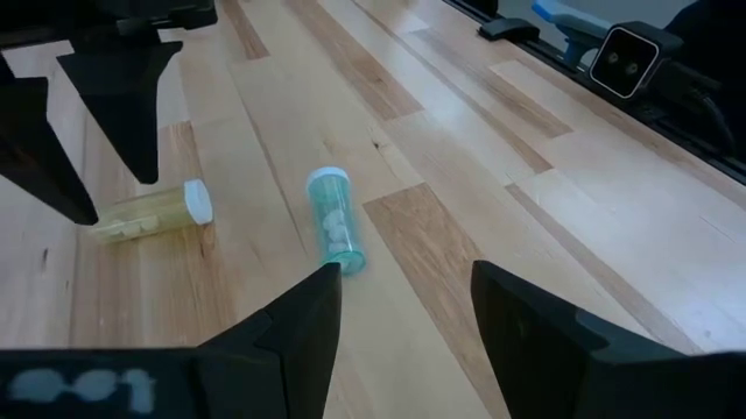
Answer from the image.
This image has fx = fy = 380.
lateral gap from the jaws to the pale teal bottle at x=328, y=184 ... left by 38 mm
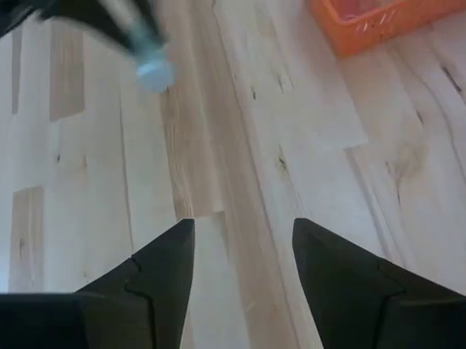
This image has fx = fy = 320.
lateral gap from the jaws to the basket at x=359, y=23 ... right by 103 mm
